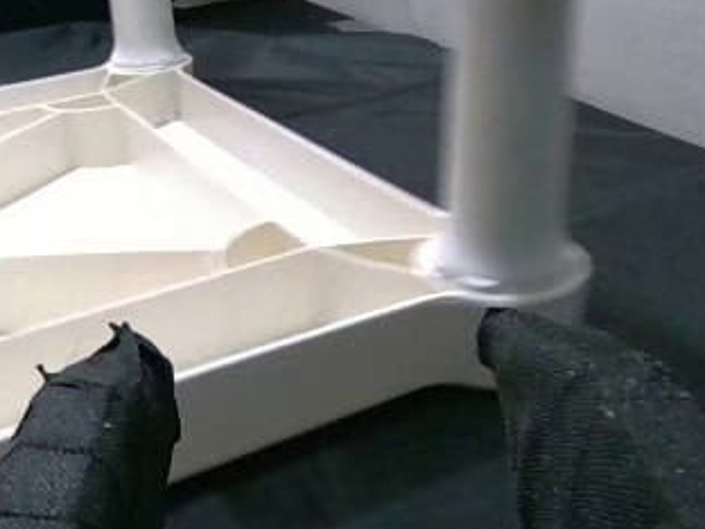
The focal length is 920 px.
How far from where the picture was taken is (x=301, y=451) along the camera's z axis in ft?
0.807

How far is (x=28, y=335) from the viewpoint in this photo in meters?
0.241

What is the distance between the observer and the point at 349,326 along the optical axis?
9.62 inches

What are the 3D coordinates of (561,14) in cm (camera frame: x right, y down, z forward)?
(5.4, -6.5, 24.5)

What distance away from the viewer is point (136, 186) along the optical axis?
419mm

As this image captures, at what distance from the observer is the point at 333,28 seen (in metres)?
0.687

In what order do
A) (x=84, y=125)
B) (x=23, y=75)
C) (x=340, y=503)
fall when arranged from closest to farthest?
(x=340, y=503) < (x=84, y=125) < (x=23, y=75)

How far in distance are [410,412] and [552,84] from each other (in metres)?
0.099

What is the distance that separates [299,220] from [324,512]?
17.3cm

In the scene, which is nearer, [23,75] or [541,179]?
[541,179]

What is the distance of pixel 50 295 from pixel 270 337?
0.074m

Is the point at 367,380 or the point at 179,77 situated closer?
the point at 367,380

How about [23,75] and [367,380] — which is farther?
[23,75]

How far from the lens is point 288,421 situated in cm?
24.4

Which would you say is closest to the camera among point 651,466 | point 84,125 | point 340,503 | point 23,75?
point 651,466

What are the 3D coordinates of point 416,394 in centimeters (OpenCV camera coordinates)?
(1.8, 3.8, 26.8)

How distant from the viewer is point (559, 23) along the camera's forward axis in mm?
246

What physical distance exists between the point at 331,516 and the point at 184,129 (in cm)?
30.6

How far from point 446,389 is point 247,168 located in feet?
0.646

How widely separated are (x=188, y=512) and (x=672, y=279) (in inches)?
7.65

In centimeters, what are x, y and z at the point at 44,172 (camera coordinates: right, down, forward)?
(-14.7, -4.3, 42.3)

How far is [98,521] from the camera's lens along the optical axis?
0.068 meters

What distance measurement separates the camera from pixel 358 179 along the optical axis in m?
0.359
